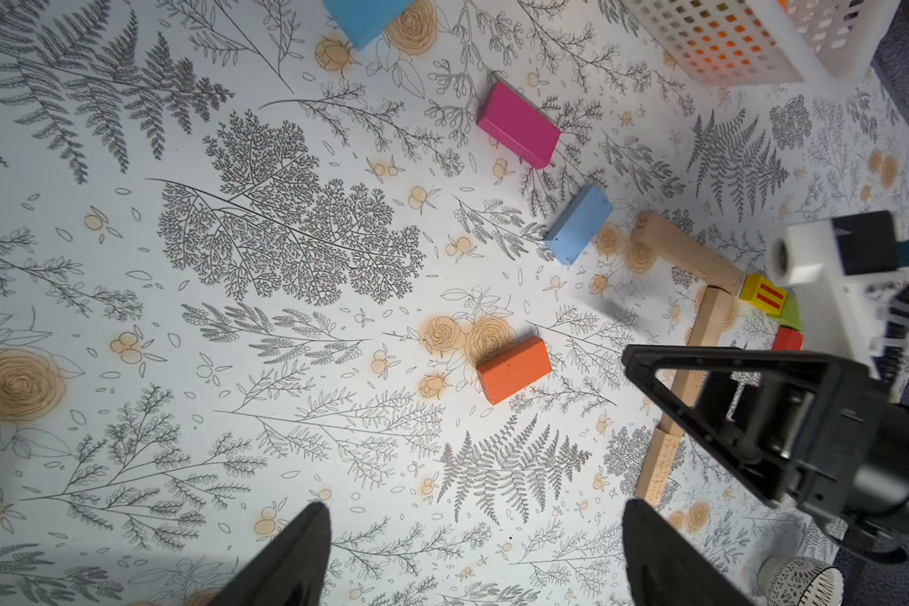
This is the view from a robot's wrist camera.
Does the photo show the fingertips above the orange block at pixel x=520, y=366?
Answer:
Nope.
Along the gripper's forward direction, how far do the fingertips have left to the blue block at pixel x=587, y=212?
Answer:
235 millimeters forward.
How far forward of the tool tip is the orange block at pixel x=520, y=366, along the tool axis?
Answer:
Around 180 millimeters to go.
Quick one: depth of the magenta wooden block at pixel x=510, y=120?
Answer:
Around 256 millimeters.
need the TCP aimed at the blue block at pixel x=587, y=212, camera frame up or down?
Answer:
I'd say up.
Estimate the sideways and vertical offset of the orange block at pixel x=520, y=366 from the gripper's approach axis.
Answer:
The in-plane displacement from the gripper axis to the orange block at pixel x=520, y=366 amounts to 41 millimeters to the right and 79 millimeters down.
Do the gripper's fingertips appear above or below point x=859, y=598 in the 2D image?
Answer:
The gripper's fingertips appear above point x=859, y=598 in the 2D image.
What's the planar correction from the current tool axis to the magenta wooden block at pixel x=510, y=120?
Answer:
You'd move 28 millimeters to the right and 89 millimeters up.
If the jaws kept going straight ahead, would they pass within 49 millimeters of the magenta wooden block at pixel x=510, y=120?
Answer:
Nope
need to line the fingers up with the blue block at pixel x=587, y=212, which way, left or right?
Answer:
Easy: right.
